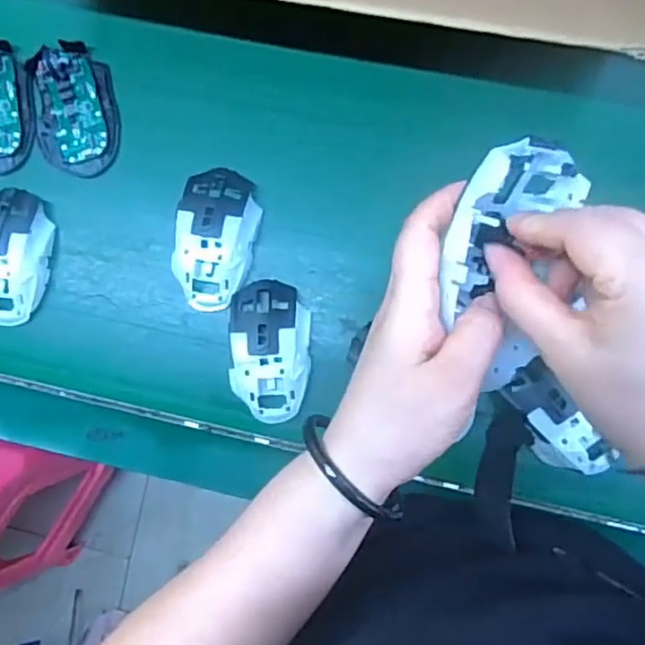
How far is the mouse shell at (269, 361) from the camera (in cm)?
52.3
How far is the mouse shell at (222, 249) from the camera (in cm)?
52.9
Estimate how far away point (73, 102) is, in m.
0.549
